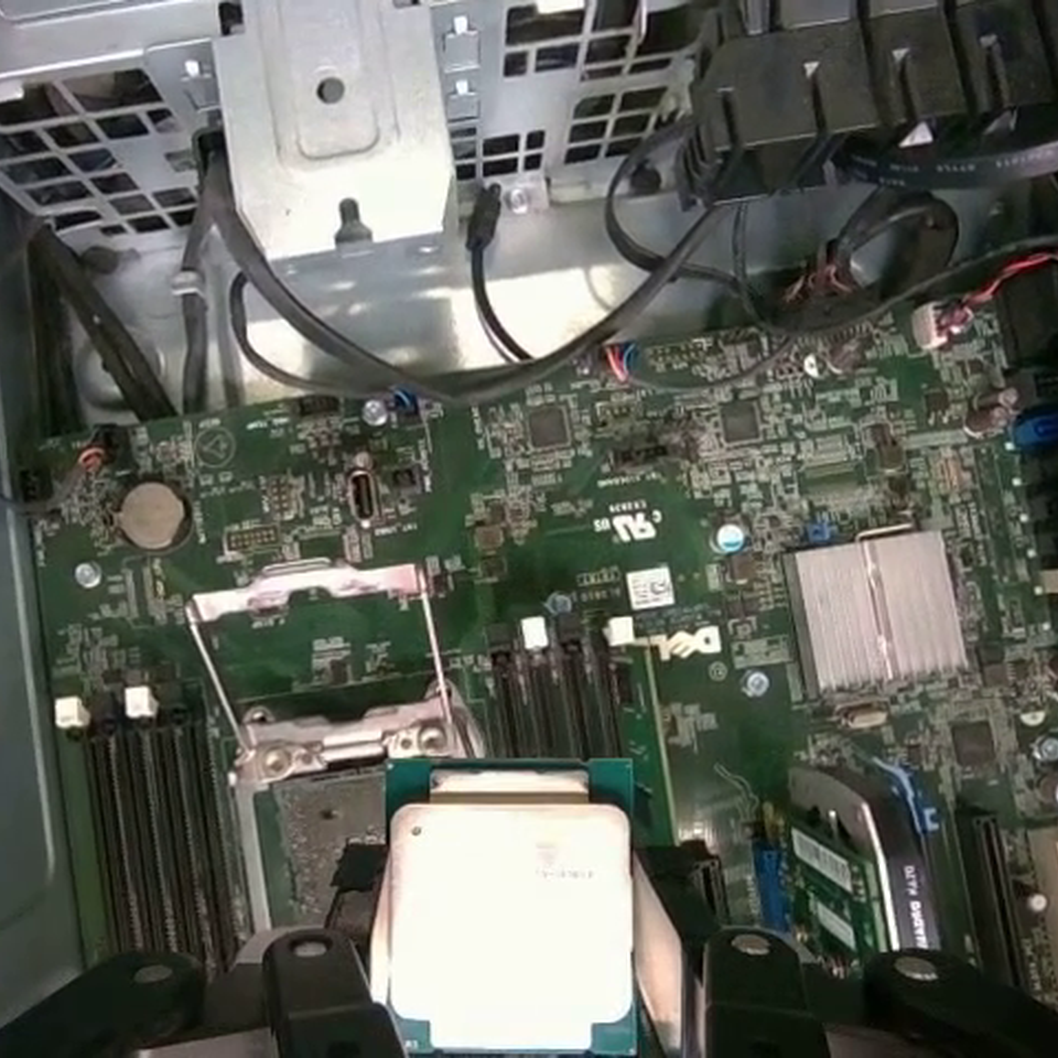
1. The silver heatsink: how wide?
0.047 m
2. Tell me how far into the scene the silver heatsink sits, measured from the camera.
0.253 m
